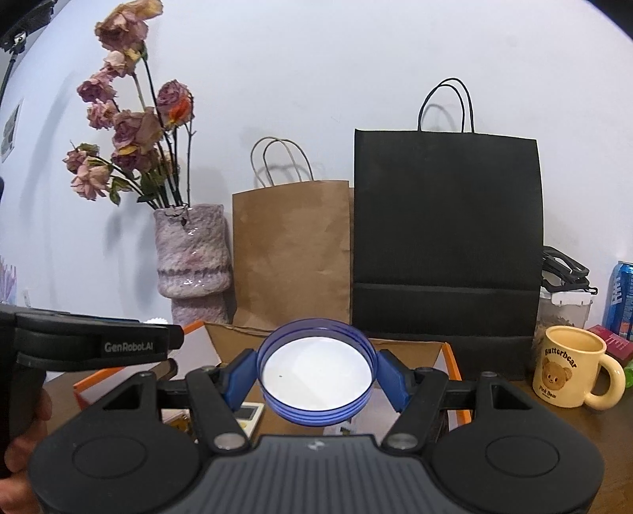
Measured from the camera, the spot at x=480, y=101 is 0.360 m away.
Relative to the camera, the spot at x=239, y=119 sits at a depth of 0.475 m.
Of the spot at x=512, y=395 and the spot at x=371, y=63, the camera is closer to the spot at x=512, y=395.
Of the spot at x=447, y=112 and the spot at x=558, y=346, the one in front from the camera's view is the spot at x=558, y=346.
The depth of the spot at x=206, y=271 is 0.442 m.
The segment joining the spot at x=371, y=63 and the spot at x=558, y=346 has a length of 0.509 m.
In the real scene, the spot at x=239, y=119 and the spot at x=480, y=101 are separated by 0.432 m, point to point.
